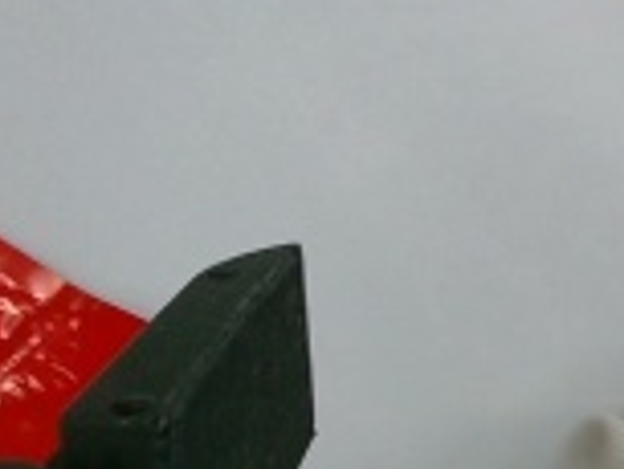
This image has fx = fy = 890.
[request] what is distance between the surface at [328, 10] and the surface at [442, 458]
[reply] My estimate is 19.8 centimeters.
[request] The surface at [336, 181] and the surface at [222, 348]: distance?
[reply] approx 25.9 centimeters
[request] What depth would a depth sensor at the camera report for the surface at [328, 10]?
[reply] The surface at [328, 10] sits about 38.4 centimeters away.
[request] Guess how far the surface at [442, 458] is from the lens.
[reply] Maybe 28.4 centimeters.
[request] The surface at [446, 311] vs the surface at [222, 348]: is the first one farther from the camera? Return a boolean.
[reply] True
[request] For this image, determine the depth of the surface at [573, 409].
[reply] Close to 29.5 centimeters.
